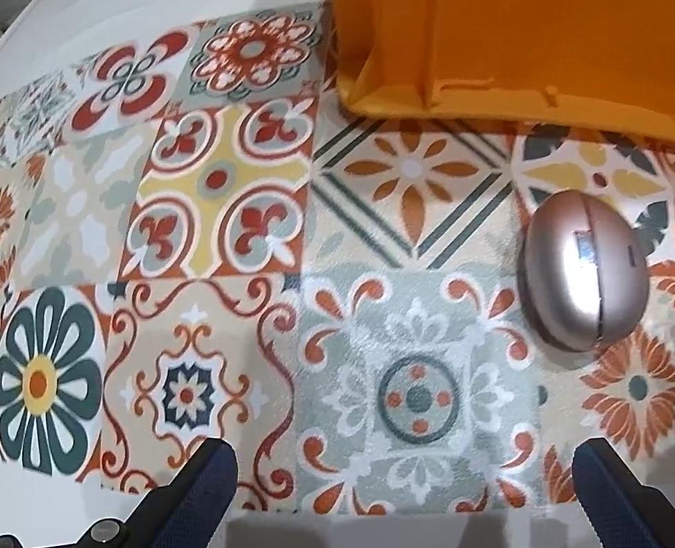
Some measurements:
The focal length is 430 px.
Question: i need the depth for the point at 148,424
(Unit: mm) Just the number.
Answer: 158

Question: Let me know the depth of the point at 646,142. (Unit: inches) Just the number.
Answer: 7.1

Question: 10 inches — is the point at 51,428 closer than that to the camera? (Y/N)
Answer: Y

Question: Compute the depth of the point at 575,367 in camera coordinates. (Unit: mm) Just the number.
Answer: 143

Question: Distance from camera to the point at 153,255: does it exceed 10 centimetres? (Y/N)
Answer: Y

